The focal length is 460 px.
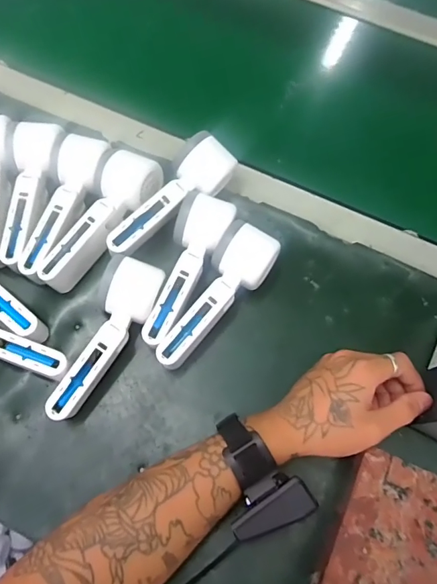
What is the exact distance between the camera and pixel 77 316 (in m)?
0.477

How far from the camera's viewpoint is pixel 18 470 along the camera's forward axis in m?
0.422

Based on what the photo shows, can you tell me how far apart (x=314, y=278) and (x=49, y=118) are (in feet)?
1.222

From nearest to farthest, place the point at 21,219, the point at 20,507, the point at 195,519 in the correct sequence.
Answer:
the point at 195,519 → the point at 20,507 → the point at 21,219

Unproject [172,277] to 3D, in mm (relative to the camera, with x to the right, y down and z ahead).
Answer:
(-45, -14, 454)

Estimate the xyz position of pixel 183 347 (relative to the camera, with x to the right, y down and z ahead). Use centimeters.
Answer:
(-3.4, 5.3, 43.7)

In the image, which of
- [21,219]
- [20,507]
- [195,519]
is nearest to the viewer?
[195,519]

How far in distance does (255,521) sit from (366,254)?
291mm

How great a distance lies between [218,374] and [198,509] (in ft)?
0.441

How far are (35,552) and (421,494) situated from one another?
0.317m

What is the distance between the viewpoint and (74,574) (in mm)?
333

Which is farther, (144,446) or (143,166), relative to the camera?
(143,166)

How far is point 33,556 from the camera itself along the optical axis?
1.134 ft

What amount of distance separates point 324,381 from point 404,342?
135 millimetres

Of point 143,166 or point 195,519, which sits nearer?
point 195,519

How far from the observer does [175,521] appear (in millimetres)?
362

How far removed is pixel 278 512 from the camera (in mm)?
377

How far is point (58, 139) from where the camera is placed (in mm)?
494

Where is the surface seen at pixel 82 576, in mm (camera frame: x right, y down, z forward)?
(-99, 207, 333)

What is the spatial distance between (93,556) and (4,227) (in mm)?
319

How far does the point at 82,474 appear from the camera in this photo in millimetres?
428

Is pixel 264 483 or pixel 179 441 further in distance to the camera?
pixel 179 441

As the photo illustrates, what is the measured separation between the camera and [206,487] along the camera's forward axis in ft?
1.219
